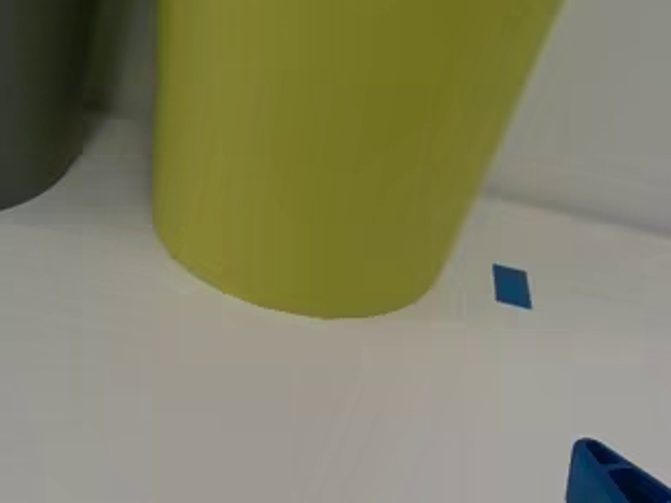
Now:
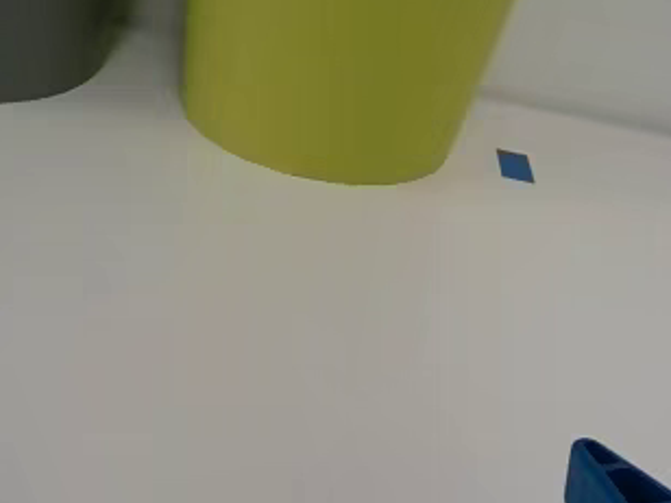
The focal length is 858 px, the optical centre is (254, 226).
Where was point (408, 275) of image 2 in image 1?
[384, 437]
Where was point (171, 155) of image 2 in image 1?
[135, 283]
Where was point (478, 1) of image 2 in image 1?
[468, 128]
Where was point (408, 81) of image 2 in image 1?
[391, 212]
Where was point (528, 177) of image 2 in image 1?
[525, 302]
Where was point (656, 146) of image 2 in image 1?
[669, 255]
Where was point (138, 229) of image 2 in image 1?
[87, 383]
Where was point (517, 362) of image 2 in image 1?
out of view
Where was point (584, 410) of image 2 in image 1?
out of view
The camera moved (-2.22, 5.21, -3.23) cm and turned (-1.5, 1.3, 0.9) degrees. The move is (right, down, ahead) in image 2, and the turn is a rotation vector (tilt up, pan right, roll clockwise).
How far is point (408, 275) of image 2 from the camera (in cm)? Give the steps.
Match in image 1: (384, 437)
Lens distortion: small
With the camera's turn undone = (384, 437) rotated by (1.5, -1.3, -0.9) degrees = (367, 411)
Parallax in y = 411 - 275 = 136 px
Pixels from centre = 411 - 226 = 185 px
Depth = (focal length * move down - pixels from centre * move ahead) / parallax = (858 * 5.21 - 185 * (-3.23)) / 136 = (4470.18 - (-597.55)) / 136 = 5067.73 / 136 = 37.3 cm
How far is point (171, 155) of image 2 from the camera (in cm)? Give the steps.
Match in image 1: (135, 283)
Lens distortion: small
With the camera's turn undone = (135, 283) rotated by (1.5, -1.3, -0.9) degrees = (116, 263)
Parallax in y = 263 - 155 = 108 px
Pixels from centre = 263 - 226 = 37 px
Depth = (focal length * move down - pixels from centre * move ahead) / parallax = (858 * 5.21 - 37 * (-3.23)) / 108 = (4470.18 - (-119.51)) / 108 = 4589.69 / 108 = 42.5 cm
